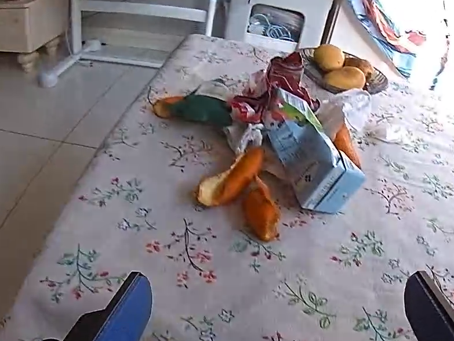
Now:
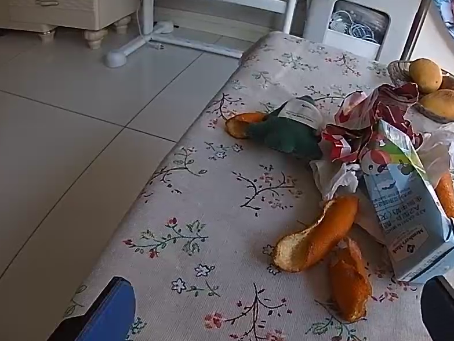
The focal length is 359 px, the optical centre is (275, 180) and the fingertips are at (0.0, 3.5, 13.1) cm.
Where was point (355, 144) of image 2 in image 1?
[257, 108]
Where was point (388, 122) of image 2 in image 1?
[286, 90]
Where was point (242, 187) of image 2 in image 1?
[169, 152]
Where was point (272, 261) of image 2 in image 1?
[197, 200]
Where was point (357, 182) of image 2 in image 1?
[262, 137]
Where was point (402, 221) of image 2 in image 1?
[299, 160]
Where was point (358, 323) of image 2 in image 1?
[273, 242]
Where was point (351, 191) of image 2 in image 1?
[257, 144]
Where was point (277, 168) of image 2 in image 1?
[197, 137]
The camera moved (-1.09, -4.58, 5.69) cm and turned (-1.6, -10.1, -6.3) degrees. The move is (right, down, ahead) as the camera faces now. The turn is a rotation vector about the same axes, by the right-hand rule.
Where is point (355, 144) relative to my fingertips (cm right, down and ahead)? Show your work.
In image 1: (257, 108)
Lens distortion: small
Corrected for the turn = (257, 108) rotated by (1.6, 10.1, 6.3) degrees = (329, 99)
Shift in y = 99 − 144 = -45 px
Pixels from centre = 99 − 180 = -81 px
Depth = (focal length × move down − pixels from centre × move ahead) / shift = (359 × (-4.58) − (-81) × 5.69) / (-45) = (-1644.22 − (-460.89)) / (-45) = -1183.33 / (-45) = 26.3 cm
Right of the camera = (x − centre x) × depth / focal length = (355 − 275) × 26.3 / 359 = 5.9 cm
Down from the camera = (y − centre y) × depth / focal length = (144 − 180) × 26.3 / 359 = -2.6 cm
Offset = (right, down, depth) − fingertips = (5.9, -2.6, 26.3) − (0.0, 3.5, 13.1) = (5.9, -6.1, 13.2) cm
Between the fingers? no
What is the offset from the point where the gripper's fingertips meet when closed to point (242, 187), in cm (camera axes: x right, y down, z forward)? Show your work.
In image 1: (169, 152)
Lens distortion: small
Corrected for the turn = (169, 152) rotated by (1.6, 10.1, 6.3) degrees = (239, 135)
Shift in y = 135 − 187 = -52 px
Pixels from centre = 135 − 180 = -45 px
Depth = (focal length × move down − pixels from centre × move ahead) / shift = (359 × (-4.58) − (-45) × 5.69) / (-52) = (-1644.22 − (-256.05)) / (-52) = -1388.17 / (-52) = 26.7 cm
Right of the camera = (x − centre x) × depth / focal length = (242 − 275) × 26.7 / 359 = -2.5 cm
Down from the camera = (y − centre y) × depth / focal length = (187 − 180) × 26.7 / 359 = 0.5 cm
Offset = (right, down, depth) − fingertips = (-2.5, 0.5, 26.7) − (0.0, 3.5, 13.1) = (-2.5, -3.0, 13.6) cm
Between the fingers? no
